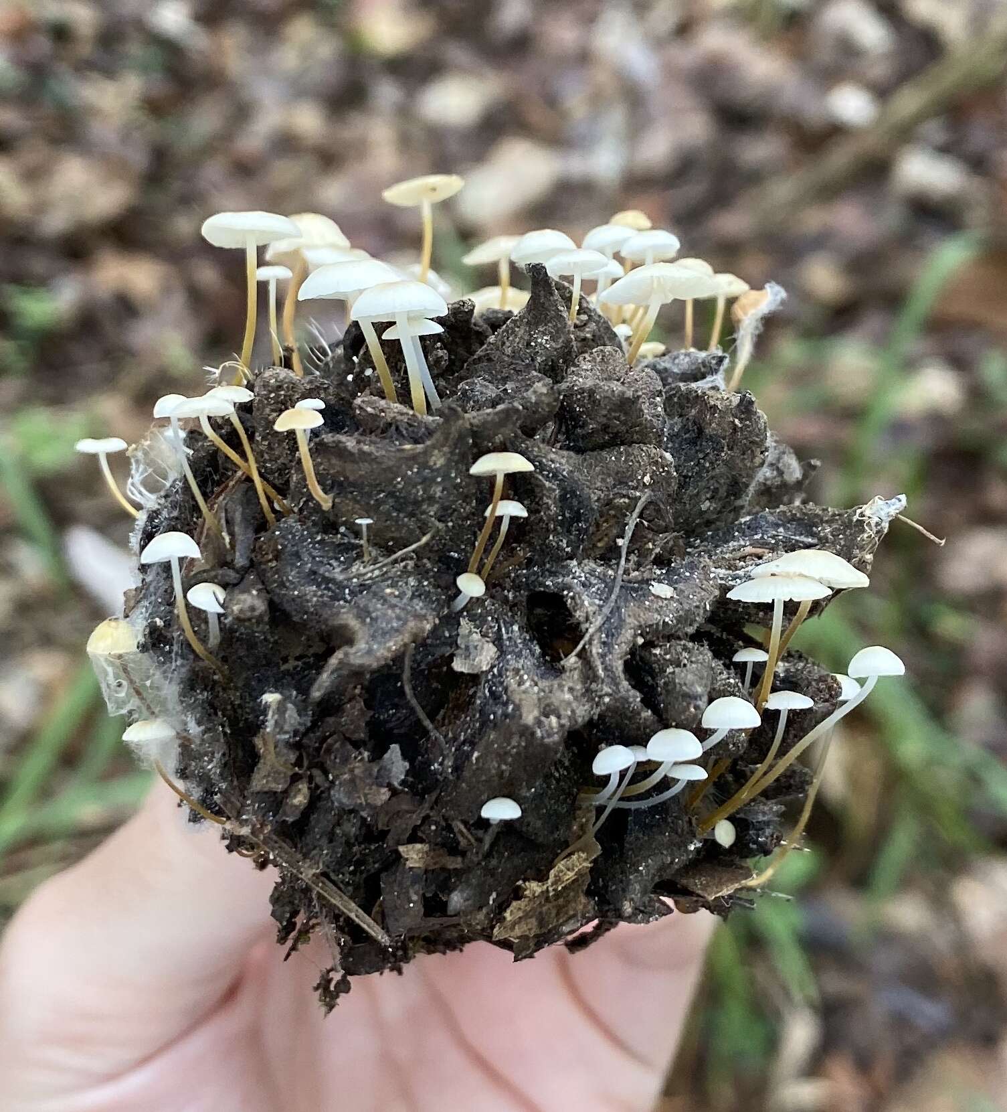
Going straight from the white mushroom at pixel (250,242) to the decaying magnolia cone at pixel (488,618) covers 3.7 centimeters.
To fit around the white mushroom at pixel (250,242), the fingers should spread 0.7 centimeters.
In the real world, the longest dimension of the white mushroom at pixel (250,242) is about 1.3 centimeters.
